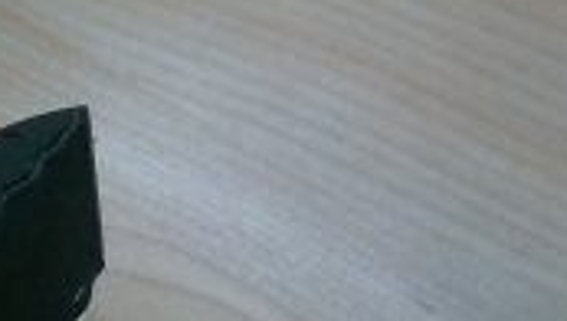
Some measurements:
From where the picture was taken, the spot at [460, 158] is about 16 cm away.
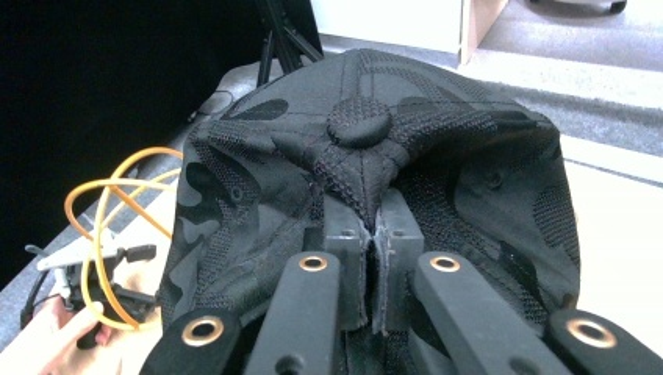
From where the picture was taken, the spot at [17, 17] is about 101 cm away.
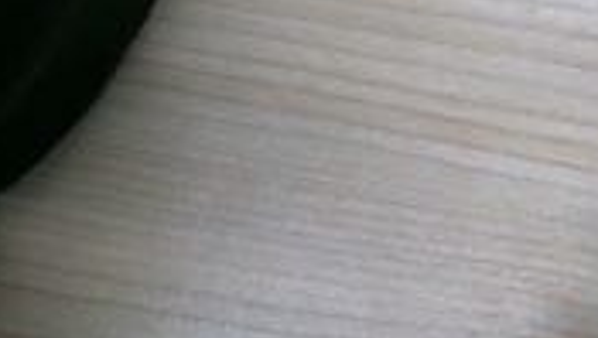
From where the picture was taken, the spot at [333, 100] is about 12 cm away.
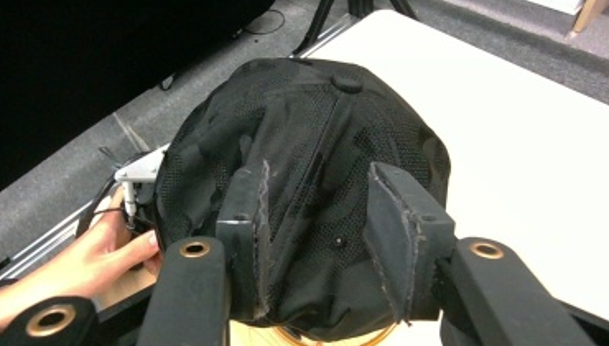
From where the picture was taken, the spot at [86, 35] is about 112 cm away.
